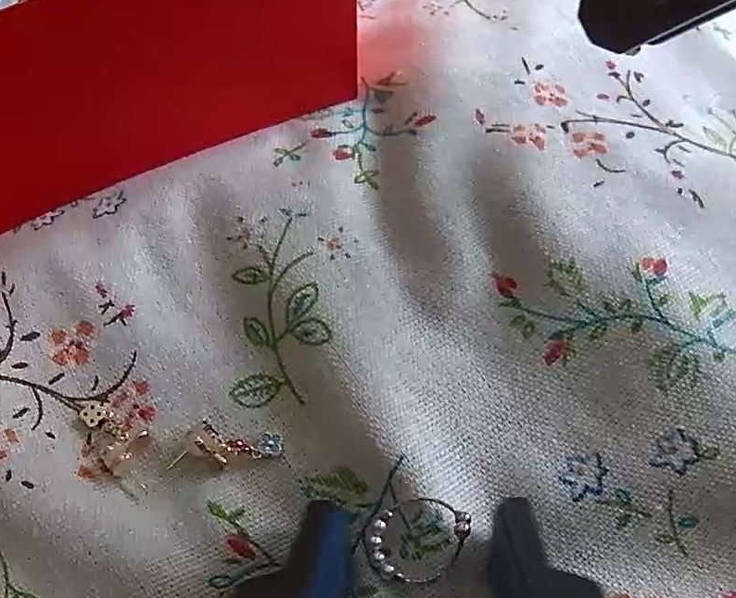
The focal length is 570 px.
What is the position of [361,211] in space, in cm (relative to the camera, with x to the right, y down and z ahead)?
(-0.1, -2.0, 15.6)

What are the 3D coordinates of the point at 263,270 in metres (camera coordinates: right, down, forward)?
(-0.023, -0.006, 0.147)

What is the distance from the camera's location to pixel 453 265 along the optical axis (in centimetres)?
14.8

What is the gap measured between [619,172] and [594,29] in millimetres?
36

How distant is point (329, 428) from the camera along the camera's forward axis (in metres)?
0.128

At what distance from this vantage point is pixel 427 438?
0.413ft

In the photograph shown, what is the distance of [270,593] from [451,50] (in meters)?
0.151

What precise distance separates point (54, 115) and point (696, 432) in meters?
0.156

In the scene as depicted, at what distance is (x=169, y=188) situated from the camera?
0.162 meters

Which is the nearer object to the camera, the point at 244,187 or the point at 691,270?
the point at 691,270

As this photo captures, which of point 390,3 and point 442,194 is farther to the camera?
point 390,3

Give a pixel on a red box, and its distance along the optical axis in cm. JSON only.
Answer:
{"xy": [36, 120], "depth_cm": 14.1}

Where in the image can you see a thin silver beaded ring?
[420, 543]

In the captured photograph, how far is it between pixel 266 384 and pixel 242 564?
0.036 meters

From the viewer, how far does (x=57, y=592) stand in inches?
4.28

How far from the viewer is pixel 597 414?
0.422 feet

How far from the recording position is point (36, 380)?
0.132 m

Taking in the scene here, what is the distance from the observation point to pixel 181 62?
15.0cm

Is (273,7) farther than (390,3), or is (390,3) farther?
(390,3)
